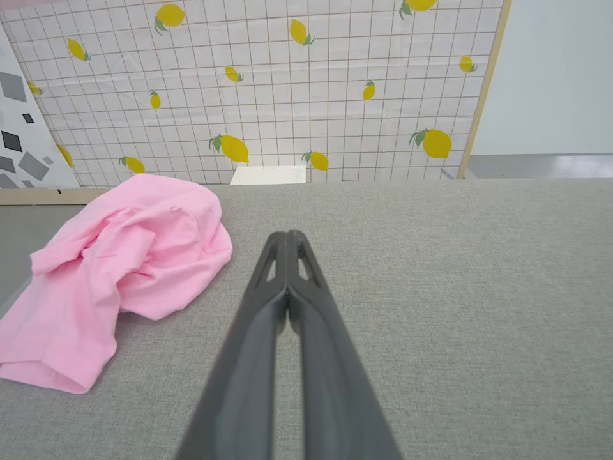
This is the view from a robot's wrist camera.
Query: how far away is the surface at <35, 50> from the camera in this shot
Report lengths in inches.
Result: Roughly 28.1 in
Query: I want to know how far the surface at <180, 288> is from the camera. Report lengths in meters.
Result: Roughly 0.257 m
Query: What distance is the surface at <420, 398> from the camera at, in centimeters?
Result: Roughly 21.1 cm
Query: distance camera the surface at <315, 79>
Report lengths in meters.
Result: Roughly 0.790 m
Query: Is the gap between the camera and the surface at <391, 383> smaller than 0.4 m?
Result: Yes
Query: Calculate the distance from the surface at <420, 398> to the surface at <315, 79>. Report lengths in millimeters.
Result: Roughly 765 mm
